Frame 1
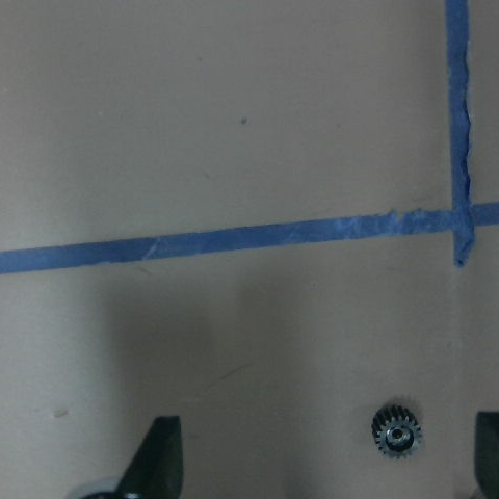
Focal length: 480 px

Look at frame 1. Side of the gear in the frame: right.
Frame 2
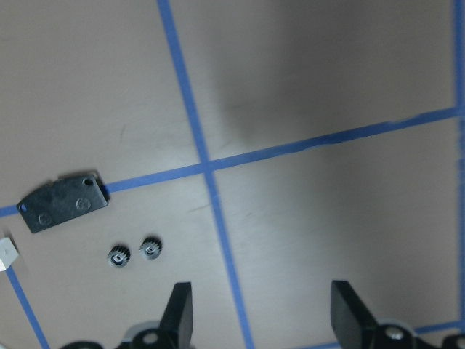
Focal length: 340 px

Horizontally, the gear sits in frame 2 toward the left.
